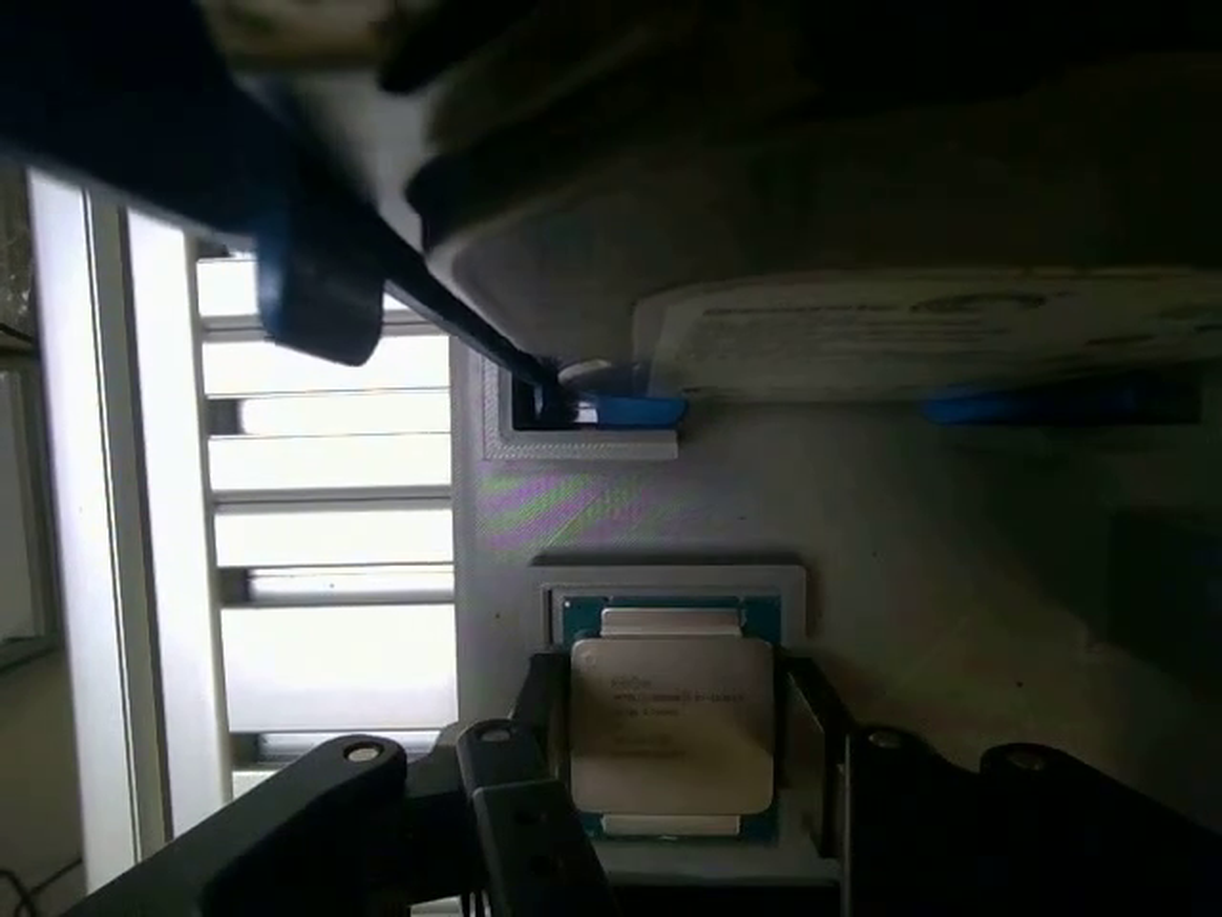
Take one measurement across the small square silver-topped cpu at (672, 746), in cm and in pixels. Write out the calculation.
Physical size ≈ 3.6 cm
Edges: (672, 637), (672, 814)
Apparent size = 814 − 637 = 177 px
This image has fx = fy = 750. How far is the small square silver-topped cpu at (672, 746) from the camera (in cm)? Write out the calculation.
Distance = focal length × physical size / apparent size = 750 × 3.6 / 177 = 15.3 cm
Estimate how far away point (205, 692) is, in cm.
17.8
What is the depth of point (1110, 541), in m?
0.161
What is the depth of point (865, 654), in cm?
16.5
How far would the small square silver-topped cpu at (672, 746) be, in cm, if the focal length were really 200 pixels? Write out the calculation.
Distance = focal length × physical size / apparent size = 200 × 3.6 / 177 = 4.1 cm
